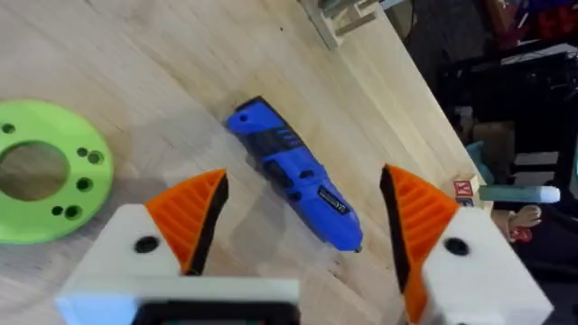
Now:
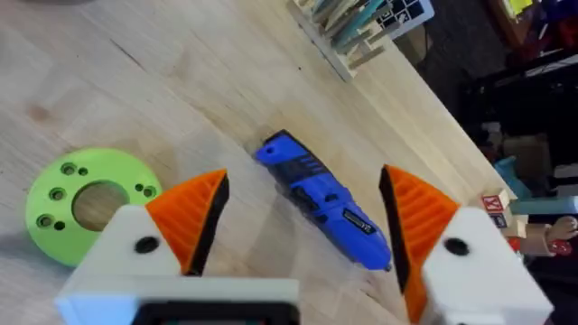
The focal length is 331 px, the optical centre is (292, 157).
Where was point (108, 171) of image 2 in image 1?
[43, 131]
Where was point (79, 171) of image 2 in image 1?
[4, 128]
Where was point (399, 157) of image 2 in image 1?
[379, 137]
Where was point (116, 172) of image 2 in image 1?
[52, 132]
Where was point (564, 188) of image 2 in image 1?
[523, 175]
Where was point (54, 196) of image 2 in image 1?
out of view
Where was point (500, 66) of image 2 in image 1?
[478, 51]
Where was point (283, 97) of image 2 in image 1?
[260, 60]
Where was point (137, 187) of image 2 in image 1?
[80, 151]
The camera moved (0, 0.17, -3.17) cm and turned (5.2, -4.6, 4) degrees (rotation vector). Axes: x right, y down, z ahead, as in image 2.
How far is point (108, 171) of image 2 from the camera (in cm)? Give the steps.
Same point in image 1: (43, 131)
Lens distortion: small
With the camera's turn undone = (43, 131) rotated by (-5.2, 4.6, -4) degrees = (82, 177)
Disparity in x = 82 − 108 = -26 px
Pixels from centre = 82 − 292 = -210 px
Depth = (focal length × move right − pixels from centre × move ahead) / disparity = (331 × 0 − (-210) × (-3.17)) / (-26) = (0 − 665.7) / (-26) = -665.7 / (-26) = 25.6 cm
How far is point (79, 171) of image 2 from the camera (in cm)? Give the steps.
Same point in image 1: (4, 128)
Lens distortion: small
With the camera's turn undone = (4, 128) rotated by (-5.2, 4.6, -4) degrees = (48, 177)
Disparity in x = 48 − 79 = -31 px
Pixels from centre = 48 − 292 = -244 px
Depth = (focal length × move right − pixels from centre × move ahead) / disparity = (331 × 0 − (-244) × (-3.17)) / (-31) = (0 − 773.48) / (-31) = -773.48 / (-31) = 25.0 cm
